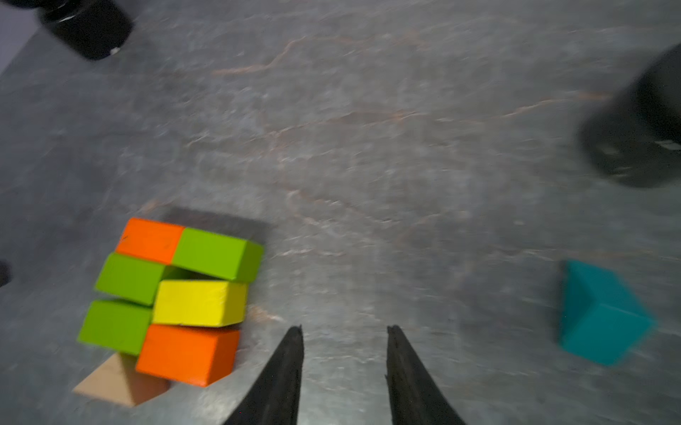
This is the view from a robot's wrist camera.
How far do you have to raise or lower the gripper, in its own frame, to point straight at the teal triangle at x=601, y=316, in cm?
down: 3.0 centimetres

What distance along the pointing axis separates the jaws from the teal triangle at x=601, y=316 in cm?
around 3.7 centimetres

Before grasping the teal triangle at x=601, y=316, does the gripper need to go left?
no

